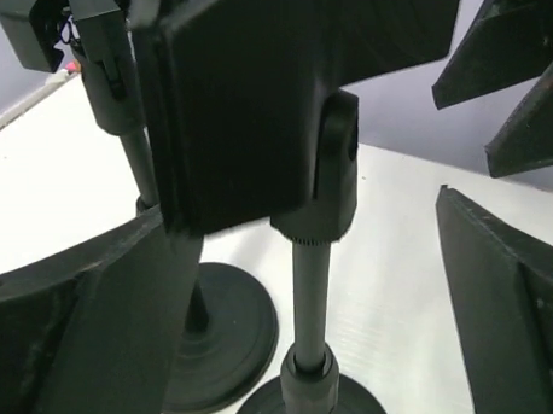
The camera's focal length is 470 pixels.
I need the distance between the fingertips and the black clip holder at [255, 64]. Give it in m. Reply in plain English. Around 0.094 meters, I'd say.
